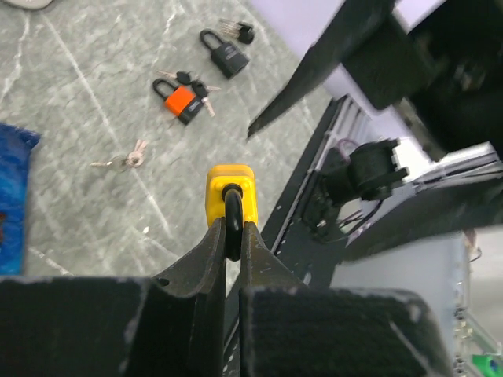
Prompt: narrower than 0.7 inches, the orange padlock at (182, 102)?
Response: Nope

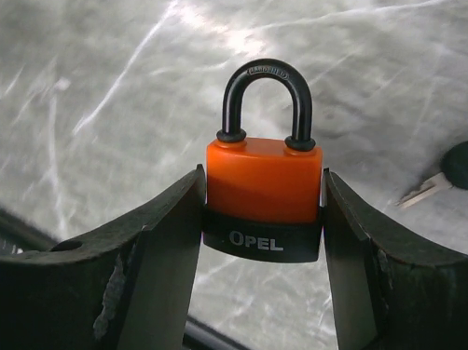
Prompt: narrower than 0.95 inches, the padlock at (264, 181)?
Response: Nope

